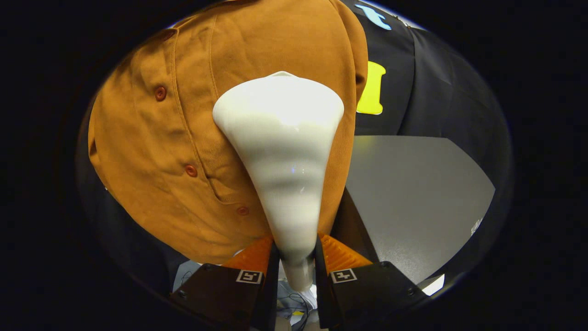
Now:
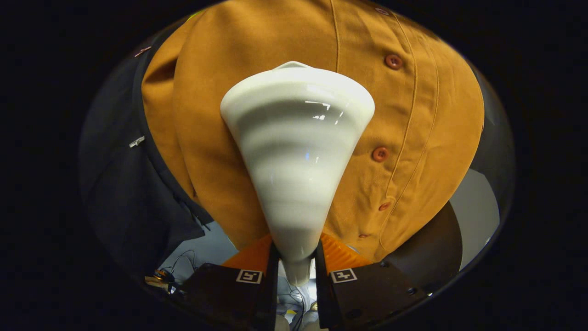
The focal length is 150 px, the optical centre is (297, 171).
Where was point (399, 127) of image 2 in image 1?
[180, 140]
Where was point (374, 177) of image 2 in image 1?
[197, 187]
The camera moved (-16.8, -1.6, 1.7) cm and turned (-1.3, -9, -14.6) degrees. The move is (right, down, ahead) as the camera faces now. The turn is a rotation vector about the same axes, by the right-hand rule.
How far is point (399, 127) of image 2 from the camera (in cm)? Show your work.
Same point in image 1: (180, 140)
Lens distortion: too large to triangulate
Estimated depth ≈ 10.4 cm
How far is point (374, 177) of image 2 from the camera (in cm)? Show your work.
Same point in image 1: (197, 187)
Lens distortion: too large to triangulate
Estimated depth ≈ 14.0 cm
